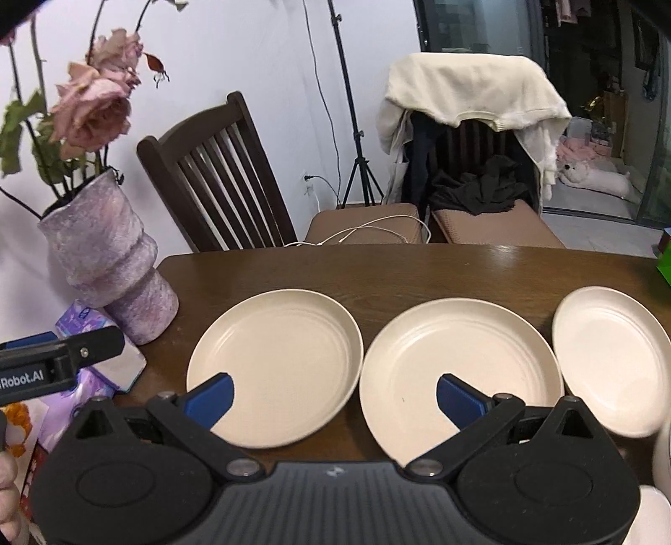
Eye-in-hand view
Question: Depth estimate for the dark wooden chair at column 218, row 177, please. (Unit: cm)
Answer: 71.9 cm

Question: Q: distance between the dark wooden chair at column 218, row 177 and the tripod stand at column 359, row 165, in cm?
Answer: 88.1 cm

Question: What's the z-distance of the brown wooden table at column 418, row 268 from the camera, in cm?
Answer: 41.7 cm

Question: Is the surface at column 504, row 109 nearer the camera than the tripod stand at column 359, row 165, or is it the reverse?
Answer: the surface at column 504, row 109

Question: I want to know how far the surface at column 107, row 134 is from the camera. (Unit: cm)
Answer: 16.5 cm

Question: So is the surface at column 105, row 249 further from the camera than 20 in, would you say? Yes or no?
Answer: no

